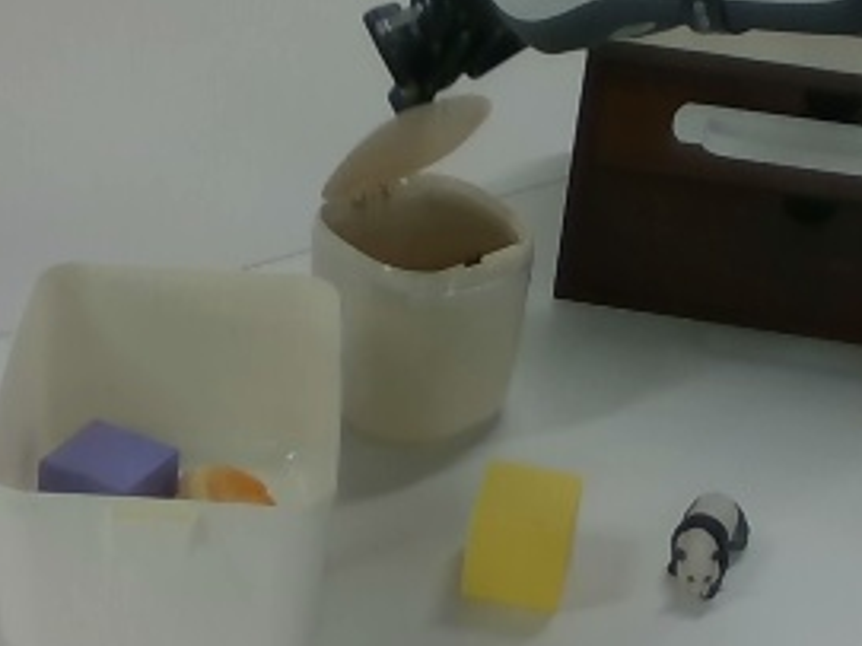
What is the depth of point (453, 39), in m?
1.125
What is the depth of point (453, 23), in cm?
112.2
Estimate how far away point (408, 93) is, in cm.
118.8
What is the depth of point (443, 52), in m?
1.137
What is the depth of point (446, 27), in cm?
112.2
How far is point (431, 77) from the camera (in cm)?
116.9
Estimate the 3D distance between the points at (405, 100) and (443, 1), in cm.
10.6
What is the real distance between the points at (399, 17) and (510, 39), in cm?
9.1
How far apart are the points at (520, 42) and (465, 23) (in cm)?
6.5
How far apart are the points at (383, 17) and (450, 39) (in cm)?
4.2
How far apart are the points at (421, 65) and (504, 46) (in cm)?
5.3
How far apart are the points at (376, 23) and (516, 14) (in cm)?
21.8
